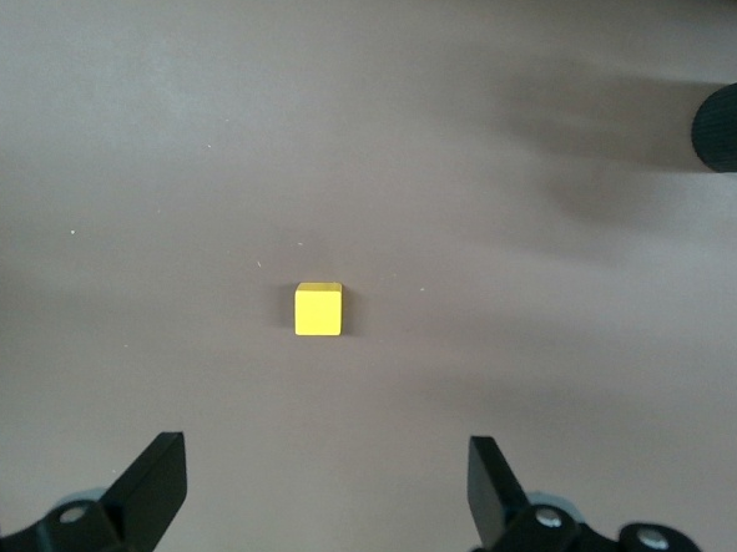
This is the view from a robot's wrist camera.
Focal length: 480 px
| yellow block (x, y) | x=319, y=310 |
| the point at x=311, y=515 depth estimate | 62.3 cm |
